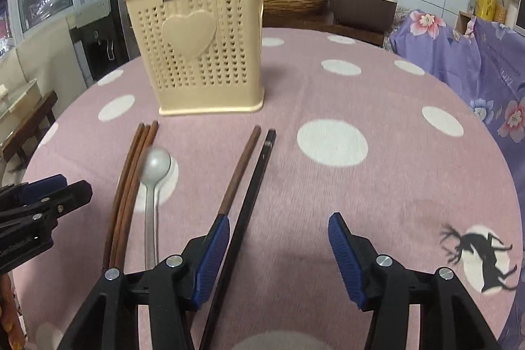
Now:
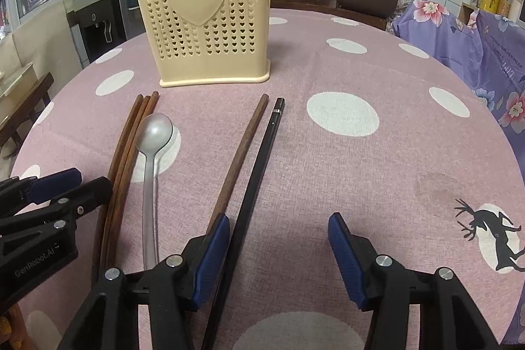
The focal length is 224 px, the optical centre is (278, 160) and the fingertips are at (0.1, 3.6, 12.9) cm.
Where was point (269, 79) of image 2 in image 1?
[262, 107]
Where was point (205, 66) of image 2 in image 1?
[200, 97]
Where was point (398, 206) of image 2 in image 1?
[381, 234]
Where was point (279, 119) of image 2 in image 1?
[269, 151]
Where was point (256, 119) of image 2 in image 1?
[248, 152]
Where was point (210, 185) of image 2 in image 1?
[205, 217]
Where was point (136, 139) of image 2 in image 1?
[137, 169]
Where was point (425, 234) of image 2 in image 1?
[407, 261]
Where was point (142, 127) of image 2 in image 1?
[143, 159]
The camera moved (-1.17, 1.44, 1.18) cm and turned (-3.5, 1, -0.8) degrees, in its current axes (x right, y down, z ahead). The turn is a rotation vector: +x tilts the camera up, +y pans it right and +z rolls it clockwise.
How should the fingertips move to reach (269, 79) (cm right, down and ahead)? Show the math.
In image 1: (262, 107)
Lens distortion: too large to triangulate
Depth by eye ~ 23.8 cm
Right of the camera ~ -1.0 cm
Down from the camera ~ -9.1 cm
From the fingertips = (right, down, depth) - fingertips = (-1.0, -9.1, 23.8) - (0.1, 3.6, 12.9) = (-1.1, -12.7, 10.9) cm
Between the fingers? no
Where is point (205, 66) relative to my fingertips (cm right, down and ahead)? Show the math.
In image 1: (200, 97)
Lens distortion: too large to triangulate
Depth by eye ~ 21.5 cm
Right of the camera ~ -7.9 cm
Down from the camera ~ -10.1 cm
From the fingertips = (right, down, depth) - fingertips = (-7.9, -10.1, 21.5) - (0.1, 3.6, 12.9) = (-8.0, -13.7, 8.6) cm
Between the fingers? no
